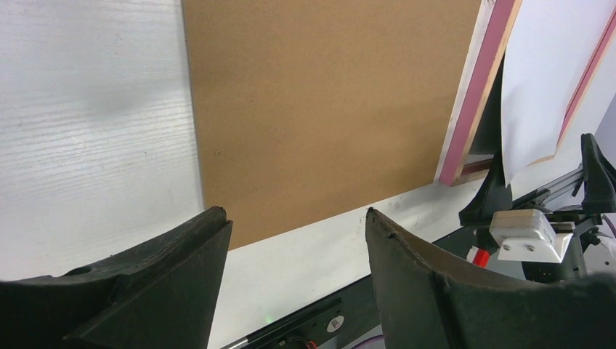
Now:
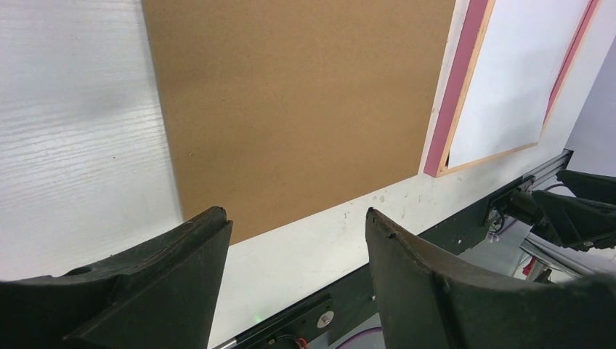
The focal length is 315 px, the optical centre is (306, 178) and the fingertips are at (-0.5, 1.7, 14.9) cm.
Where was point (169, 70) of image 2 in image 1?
[203, 70]
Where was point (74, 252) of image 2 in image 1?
[103, 242]
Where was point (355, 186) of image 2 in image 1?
[371, 191]
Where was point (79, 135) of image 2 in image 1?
[115, 130]
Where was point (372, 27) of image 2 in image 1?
[396, 36]
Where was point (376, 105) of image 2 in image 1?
[396, 113]
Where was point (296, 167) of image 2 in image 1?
[315, 170]
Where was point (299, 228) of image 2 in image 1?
[315, 231]
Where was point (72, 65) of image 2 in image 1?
[114, 62]
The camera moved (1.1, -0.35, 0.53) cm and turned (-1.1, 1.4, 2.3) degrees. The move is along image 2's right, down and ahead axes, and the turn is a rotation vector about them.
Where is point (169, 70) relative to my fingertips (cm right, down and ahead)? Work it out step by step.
Same point in image 1: (203, 70)
Lens distortion: small
Corrected for the turn = (203, 70) rotated by (1.1, -1.4, -2.3) degrees = (189, 67)
Parallax in x = 189 − 169 = 20 px
Pixels from centre = 189 − 306 = -117 px
Depth = (focal length × move right − pixels from centre × move ahead) / parallax = (315 × 1.1 − (-117) × 0.53) / 20 = (346.5 − (-62.01)) / 20 = 408.51 / 20 = 20.4 cm
Right of the camera = (x − centre x) × depth / focal length = (169 − 306) × 20.4 / 315 = -8.9 cm
Down from the camera = (y − centre y) × depth / focal length = (70 − 178) × 20.4 / 315 = -7.0 cm
Offset = (right, down, depth) − fingertips = (-8.9, -7.0, 20.4) − (-0.5, 1.7, 14.9) = (-8.4, -8.7, 5.5) cm
If I closed now, would that point be between the fingertips? no
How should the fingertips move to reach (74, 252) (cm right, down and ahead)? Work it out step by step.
Same point in image 1: (103, 242)
Lens distortion: small
Corrected for the turn = (103, 242) rotated by (1.1, -1.4, -2.3) degrees = (95, 245)
Parallax in x = 95 − 74 = 21 px
Pixels from centre = 95 − 306 = -211 px
Depth = (focal length × move right − pixels from centre × move ahead) / parallax = (315 × 1.1 − (-211) × 0.53) / 21 = (346.5 − (-111.83)) / 21 = 458.33 / 21 = 21.8 cm
Right of the camera ≈ -16.3 cm
Down from the camera ≈ 5.2 cm
Offset = (right, down, depth) − fingertips = (-16.3, 5.2, 21.8) − (-0.5, 1.7, 14.9) = (-15.8, 3.5, 6.9) cm
If I closed now, would that point be between the fingertips? no
